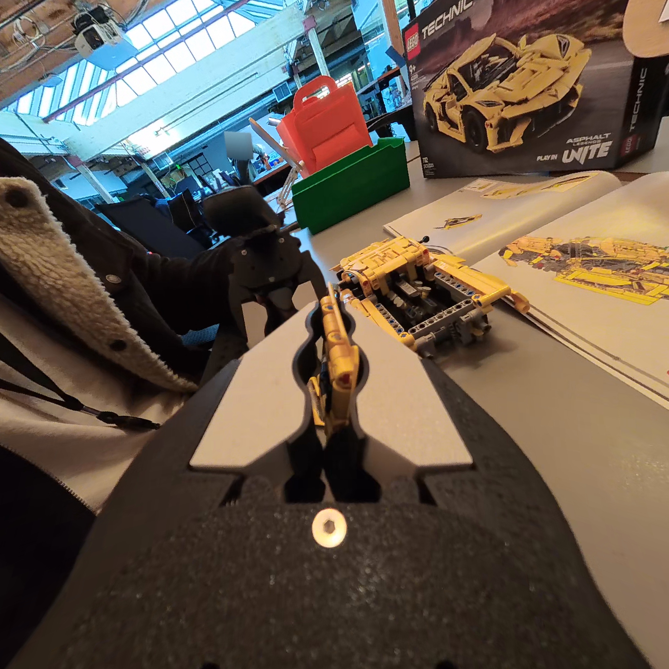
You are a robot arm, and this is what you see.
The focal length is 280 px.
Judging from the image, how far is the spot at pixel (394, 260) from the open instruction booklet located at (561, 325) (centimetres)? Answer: Roughly 14.6 centimetres in a straight line.
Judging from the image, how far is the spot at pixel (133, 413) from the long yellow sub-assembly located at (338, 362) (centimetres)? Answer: Roughly 34.7 centimetres in a straight line.
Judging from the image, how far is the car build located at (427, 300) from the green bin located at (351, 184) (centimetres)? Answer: Roughly 49.9 centimetres in a straight line.
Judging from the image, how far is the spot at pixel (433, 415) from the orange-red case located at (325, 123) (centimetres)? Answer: Roughly 126.0 centimetres in a straight line.
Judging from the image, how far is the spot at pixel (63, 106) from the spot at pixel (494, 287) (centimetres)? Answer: Roughly 732.9 centimetres in a straight line.
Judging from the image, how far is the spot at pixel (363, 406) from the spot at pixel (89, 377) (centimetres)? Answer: Roughly 36.2 centimetres in a straight line.
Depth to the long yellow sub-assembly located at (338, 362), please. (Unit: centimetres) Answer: It's about 9.8 centimetres away.
